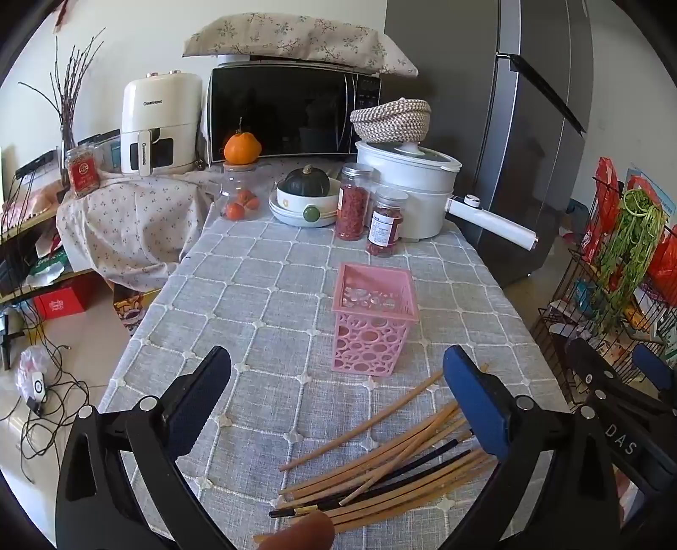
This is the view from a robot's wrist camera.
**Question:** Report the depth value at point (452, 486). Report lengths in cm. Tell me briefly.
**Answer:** The camera sees point (452, 486) at a depth of 16.9 centimeters.

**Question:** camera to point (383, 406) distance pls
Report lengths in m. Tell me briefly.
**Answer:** From where the picture was taken, point (383, 406) is about 0.251 meters away.

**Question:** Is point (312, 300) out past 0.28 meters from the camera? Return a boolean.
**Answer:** true

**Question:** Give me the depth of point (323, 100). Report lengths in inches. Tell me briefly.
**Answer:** Point (323, 100) appears at a camera distance of 22.3 inches.

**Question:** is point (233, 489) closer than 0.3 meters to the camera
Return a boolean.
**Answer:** true

